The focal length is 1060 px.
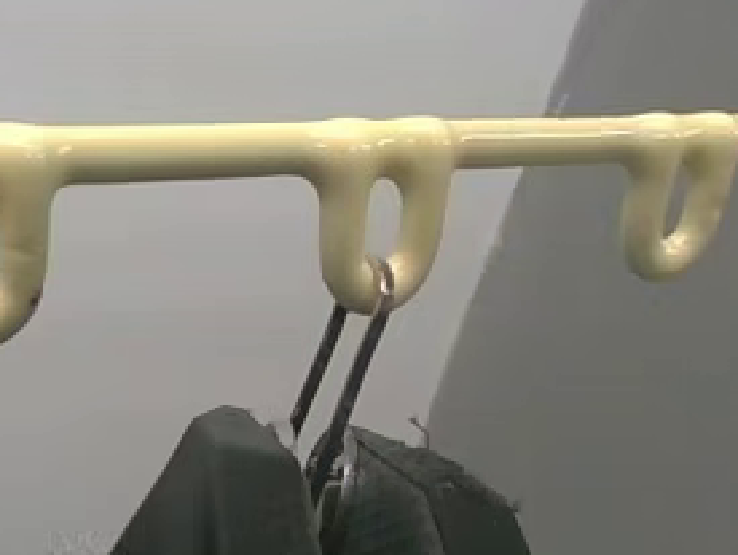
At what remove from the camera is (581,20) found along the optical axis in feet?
3.185

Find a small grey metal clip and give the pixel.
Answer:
(344, 406)

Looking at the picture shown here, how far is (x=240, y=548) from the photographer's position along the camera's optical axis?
71mm

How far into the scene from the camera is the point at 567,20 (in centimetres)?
100.8

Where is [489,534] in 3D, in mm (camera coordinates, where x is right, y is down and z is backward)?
(9, 19, -78)

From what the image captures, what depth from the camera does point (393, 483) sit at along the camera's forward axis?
8.3 cm

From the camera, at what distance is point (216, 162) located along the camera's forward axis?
0.114m

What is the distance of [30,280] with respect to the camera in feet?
0.359

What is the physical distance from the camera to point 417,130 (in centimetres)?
12.4

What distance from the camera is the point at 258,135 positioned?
0.114 meters
